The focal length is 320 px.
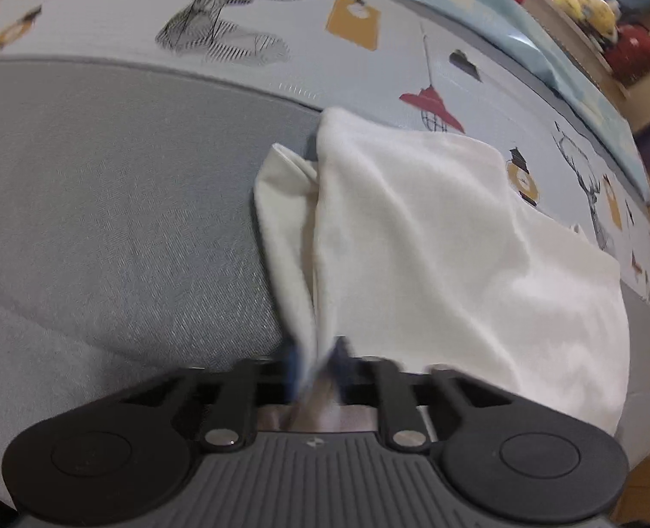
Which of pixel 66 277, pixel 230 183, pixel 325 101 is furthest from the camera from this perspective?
pixel 325 101

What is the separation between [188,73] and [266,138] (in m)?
0.083

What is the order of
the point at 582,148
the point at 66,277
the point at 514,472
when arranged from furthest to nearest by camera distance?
the point at 582,148, the point at 66,277, the point at 514,472

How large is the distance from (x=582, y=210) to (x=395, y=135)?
0.375 meters

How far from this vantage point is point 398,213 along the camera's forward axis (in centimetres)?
16.9

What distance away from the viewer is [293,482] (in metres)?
0.048

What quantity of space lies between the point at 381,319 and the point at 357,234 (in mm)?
45

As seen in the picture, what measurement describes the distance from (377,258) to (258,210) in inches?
2.68

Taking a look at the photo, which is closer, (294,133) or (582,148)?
(294,133)

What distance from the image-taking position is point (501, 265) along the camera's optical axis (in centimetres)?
19.6

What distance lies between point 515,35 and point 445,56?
31.8 cm

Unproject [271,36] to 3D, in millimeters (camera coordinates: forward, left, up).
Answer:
(227, 46, 199)

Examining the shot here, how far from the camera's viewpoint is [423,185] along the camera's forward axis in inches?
7.09

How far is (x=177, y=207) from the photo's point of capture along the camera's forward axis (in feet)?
0.528

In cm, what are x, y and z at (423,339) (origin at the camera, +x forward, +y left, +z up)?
(16.7, -5.4, -4.1)

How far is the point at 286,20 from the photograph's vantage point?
0.243 m

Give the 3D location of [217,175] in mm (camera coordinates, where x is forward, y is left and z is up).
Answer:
(175, 62, 52)

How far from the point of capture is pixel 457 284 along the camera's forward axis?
17.9 centimetres

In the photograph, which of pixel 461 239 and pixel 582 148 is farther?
pixel 582 148

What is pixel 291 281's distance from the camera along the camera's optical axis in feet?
0.517

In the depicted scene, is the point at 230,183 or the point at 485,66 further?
the point at 485,66

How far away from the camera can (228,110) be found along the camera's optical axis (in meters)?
0.190

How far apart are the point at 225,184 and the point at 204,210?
0.021m
